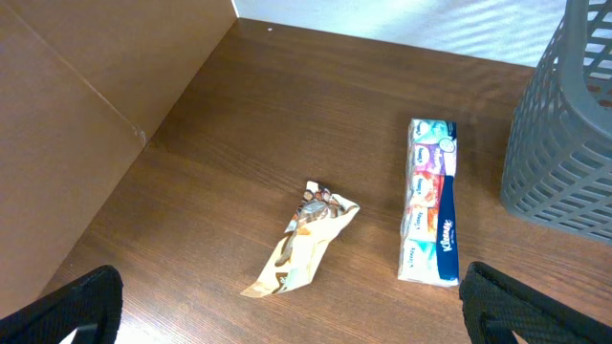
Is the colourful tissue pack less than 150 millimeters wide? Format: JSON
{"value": true}
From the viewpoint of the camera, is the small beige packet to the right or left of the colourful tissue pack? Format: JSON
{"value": "left"}
